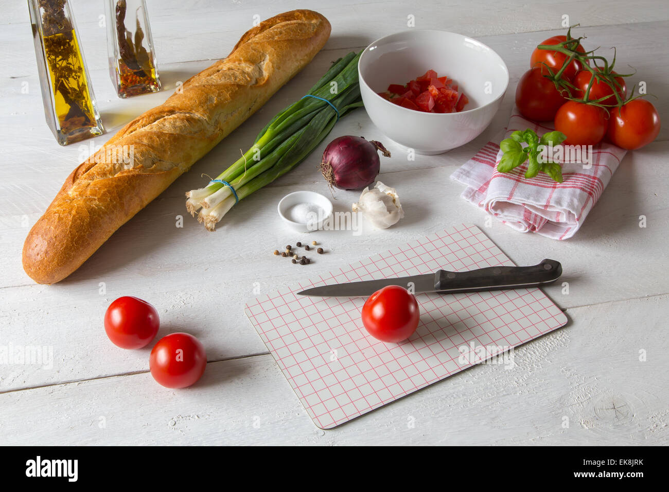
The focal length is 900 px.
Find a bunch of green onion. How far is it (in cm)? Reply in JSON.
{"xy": [282, 142], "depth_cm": 97.0}
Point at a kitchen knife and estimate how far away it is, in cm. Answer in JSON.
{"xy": [450, 282], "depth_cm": 83.1}
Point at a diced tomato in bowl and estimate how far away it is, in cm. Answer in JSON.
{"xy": [427, 94], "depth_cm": 95.9}
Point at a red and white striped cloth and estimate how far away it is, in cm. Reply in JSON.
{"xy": [539, 189], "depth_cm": 90.8}
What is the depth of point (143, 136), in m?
0.93
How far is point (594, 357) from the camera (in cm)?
80.5
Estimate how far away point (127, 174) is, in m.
0.90
